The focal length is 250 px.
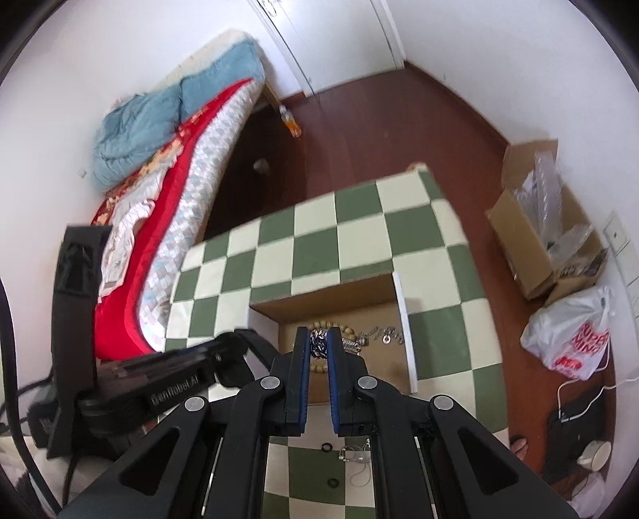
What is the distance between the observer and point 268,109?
190.1 cm

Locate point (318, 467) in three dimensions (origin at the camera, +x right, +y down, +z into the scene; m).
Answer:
(0.001, 0.242, 0.233)

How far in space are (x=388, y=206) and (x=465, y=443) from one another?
0.360 m

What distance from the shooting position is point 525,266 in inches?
19.32

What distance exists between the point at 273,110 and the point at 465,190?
6.134 ft

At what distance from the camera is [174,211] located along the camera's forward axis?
0.657m

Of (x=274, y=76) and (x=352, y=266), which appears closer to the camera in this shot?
(x=352, y=266)

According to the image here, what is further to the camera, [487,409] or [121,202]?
[121,202]

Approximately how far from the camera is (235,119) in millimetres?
999

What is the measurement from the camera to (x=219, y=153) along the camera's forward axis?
847 millimetres

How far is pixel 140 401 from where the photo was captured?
0.261 ft

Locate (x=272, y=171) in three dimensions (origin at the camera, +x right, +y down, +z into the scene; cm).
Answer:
(-26.7, -59.9, 137.0)

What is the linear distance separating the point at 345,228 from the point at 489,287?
0.572 metres

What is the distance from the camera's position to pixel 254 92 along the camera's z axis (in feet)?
4.144

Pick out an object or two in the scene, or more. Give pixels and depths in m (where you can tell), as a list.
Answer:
- silver chain [318, 345]
- bed [168, 168]: 0.811 m
- carton [547, 240]

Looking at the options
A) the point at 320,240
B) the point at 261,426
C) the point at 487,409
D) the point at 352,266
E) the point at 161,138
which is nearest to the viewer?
the point at 261,426

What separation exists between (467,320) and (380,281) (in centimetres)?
12.0

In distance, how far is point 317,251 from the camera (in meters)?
0.380
